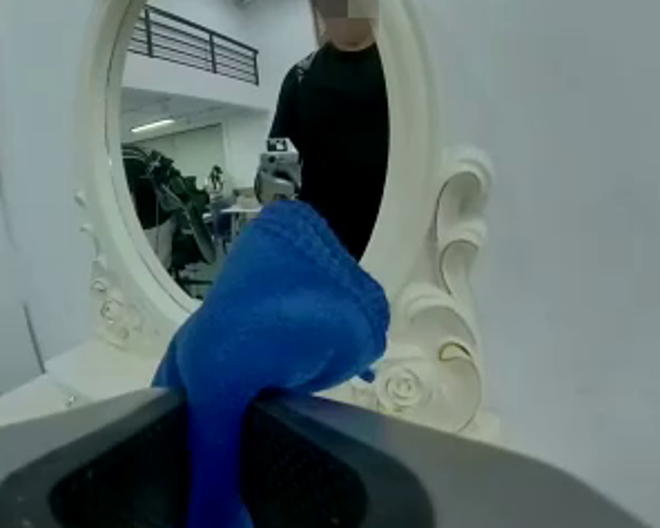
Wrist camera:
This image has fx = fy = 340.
[request] How far off is pixel (x=406, y=243) from whoever took this picture?
[reply] 13.5 in
[request] Quick one: depth of the cloth at (x=261, y=335)?
[reply] 3.9 in
[request] From the camera, how far is pixel (x=123, y=337)?
[reply] 21.4 in
[request] What's the range from the camera to pixel (x=27, y=337)?
[reply] 31.5 in
[request] Which one's nearer, pixel (x=54, y=286) or pixel (x=195, y=411)?
[reply] pixel (x=195, y=411)
[request] what depth is pixel (x=130, y=130) at
[reply] 19.1 in
[request] Estimate the camera's range to pixel (x=21, y=96).
[reply] 21.1 in
